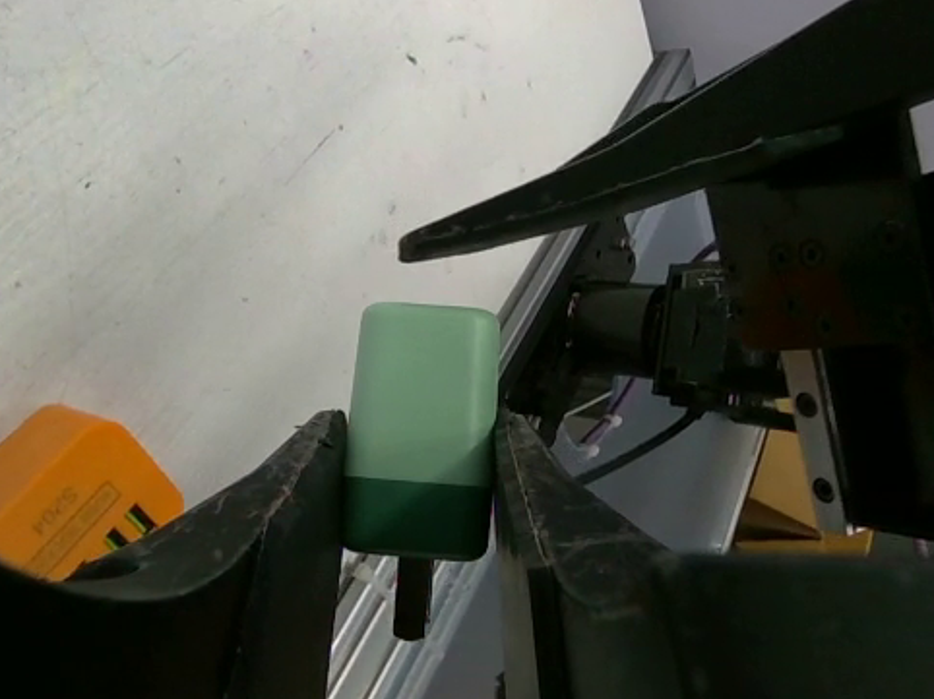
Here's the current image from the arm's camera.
(1) How wide is the green plug from the gripper's point of view, in centimeters? Format: JSON
Solution: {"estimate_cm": 2.5}
(2) So how long's the green plug, in centimeters? Format: JSON
Solution: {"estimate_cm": 4.4}
(3) Depth reading at the green plug, in centimeters? Format: JSON
Solution: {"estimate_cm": 13.5}
